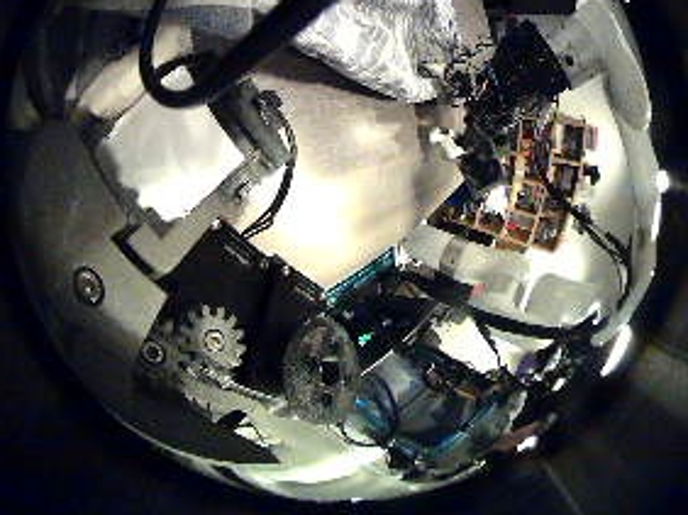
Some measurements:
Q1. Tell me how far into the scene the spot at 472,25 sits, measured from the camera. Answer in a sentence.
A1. The spot at 472,25 sits 15.7 cm from the camera.

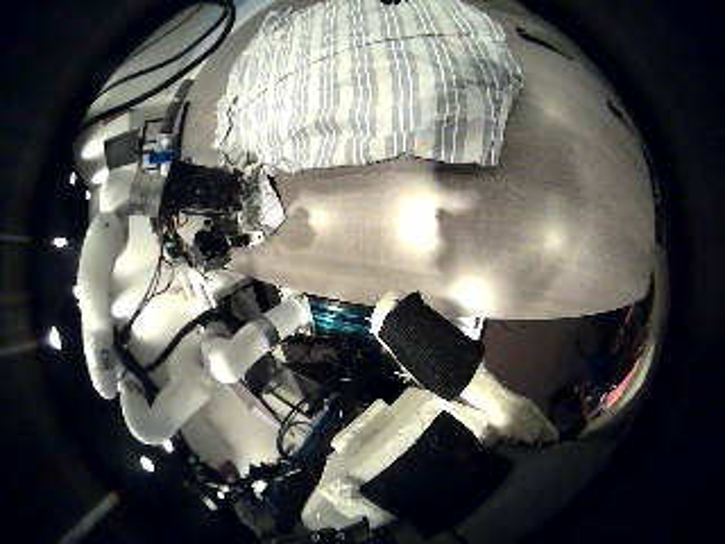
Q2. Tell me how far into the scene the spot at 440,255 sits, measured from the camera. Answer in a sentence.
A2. The spot at 440,255 sits 22.1 cm from the camera.

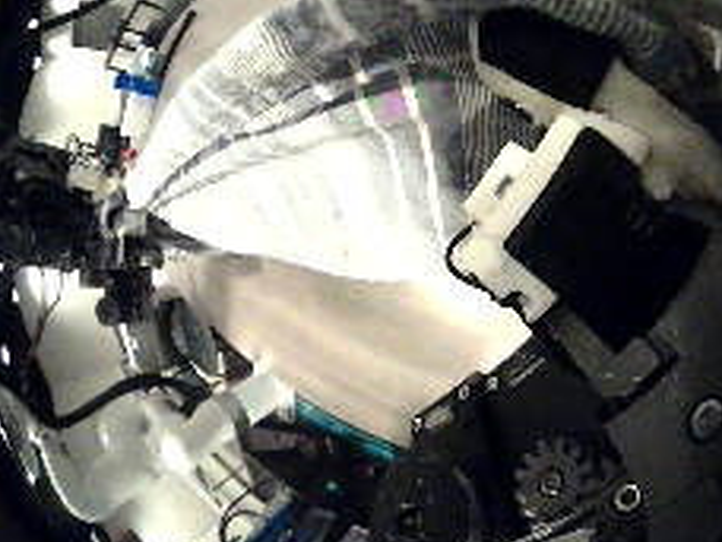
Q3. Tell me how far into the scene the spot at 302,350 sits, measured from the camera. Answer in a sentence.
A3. The spot at 302,350 sits 36.8 cm from the camera.

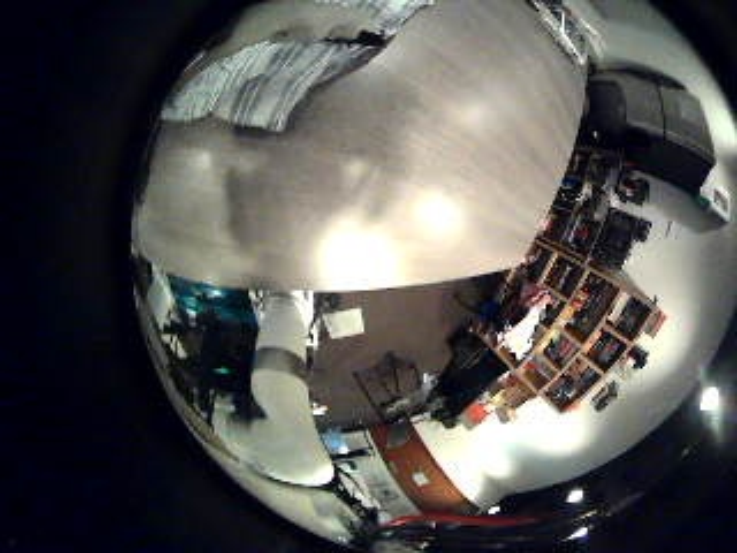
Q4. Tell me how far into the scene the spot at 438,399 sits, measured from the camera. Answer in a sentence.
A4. The spot at 438,399 sits 204.8 cm from the camera.

